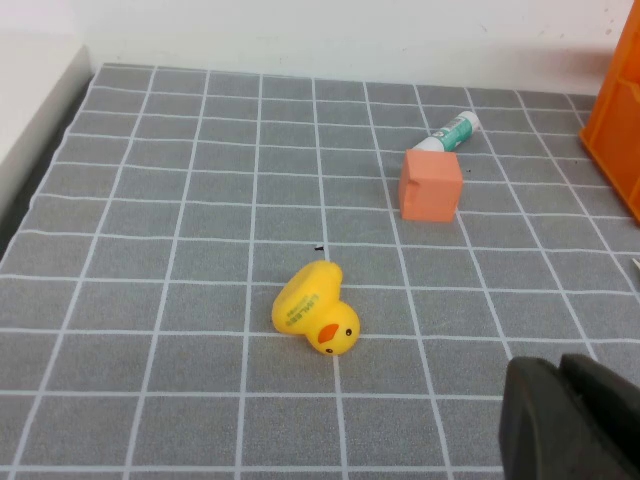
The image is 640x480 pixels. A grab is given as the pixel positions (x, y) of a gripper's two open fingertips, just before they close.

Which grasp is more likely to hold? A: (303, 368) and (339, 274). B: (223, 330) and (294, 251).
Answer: A

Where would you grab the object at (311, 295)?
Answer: [[291, 351], [345, 285]]

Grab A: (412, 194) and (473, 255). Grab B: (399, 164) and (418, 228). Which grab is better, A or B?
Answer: B

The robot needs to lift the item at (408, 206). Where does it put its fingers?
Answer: [[384, 192], [465, 197]]

